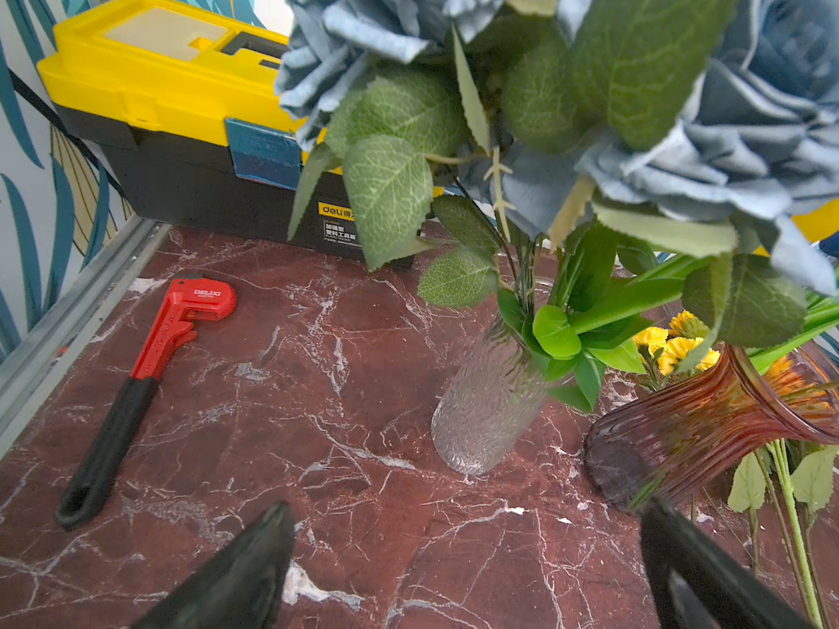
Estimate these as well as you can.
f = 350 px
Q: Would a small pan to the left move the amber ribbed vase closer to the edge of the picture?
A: yes
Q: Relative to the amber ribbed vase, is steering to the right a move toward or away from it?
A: toward
